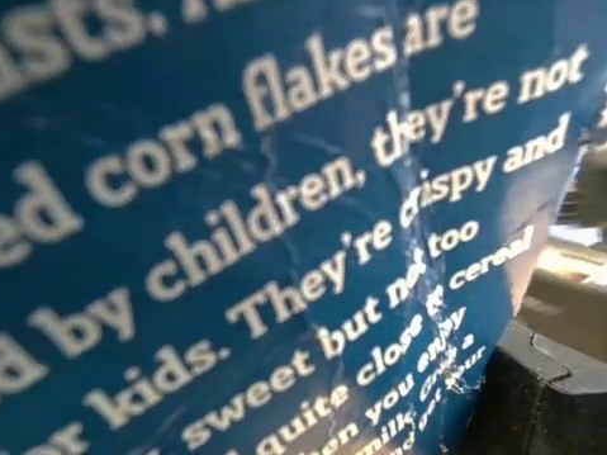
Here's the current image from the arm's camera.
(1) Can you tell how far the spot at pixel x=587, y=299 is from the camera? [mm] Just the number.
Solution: 533
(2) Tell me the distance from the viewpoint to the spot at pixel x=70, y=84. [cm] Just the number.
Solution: 3.7
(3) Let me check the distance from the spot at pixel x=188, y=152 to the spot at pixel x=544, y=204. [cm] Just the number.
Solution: 5.7
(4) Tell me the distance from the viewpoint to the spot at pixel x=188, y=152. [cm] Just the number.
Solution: 4.3
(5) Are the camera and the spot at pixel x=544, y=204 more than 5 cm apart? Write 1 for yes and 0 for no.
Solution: 1
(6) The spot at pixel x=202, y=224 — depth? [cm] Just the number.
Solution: 4.5
